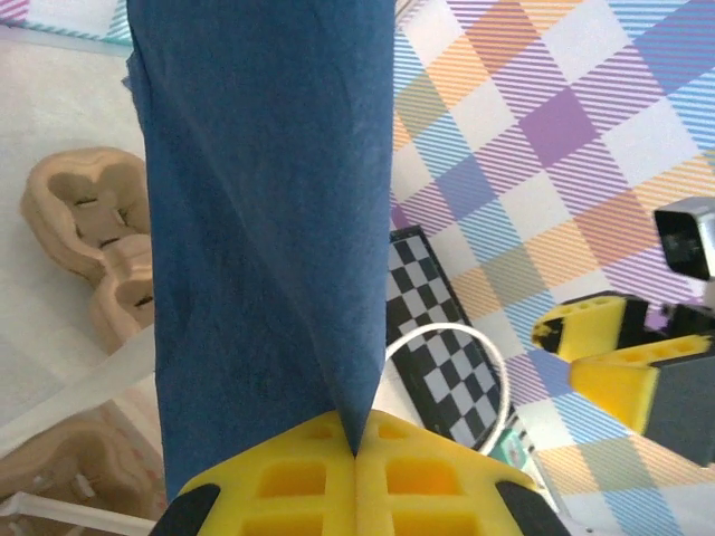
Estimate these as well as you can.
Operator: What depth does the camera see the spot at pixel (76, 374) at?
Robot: 14.9 in
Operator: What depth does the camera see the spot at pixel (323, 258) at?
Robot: 2.6 in
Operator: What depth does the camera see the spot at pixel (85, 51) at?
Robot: 20.6 in
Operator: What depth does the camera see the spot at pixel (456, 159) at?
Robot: 30.6 in
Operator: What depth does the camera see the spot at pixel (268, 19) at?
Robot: 2.5 in
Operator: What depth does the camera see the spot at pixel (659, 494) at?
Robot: 27.1 in
